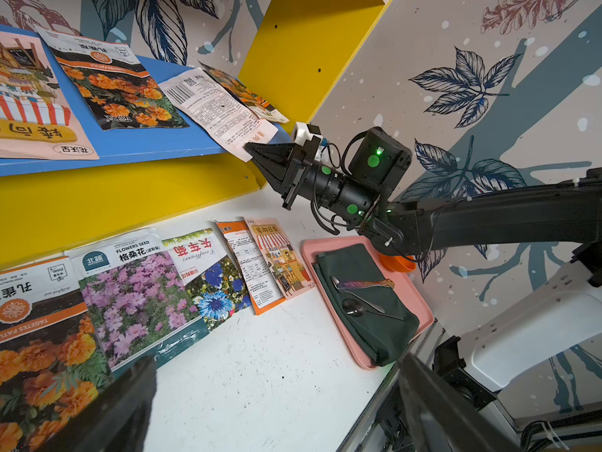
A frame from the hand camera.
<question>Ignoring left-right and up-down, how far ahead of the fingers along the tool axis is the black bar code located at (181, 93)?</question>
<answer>0.375 meters</answer>
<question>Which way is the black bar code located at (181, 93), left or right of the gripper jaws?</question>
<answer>Left</answer>
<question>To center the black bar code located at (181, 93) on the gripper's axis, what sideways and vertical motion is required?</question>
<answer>Left by 0.150 meters, up by 0.074 meters</answer>
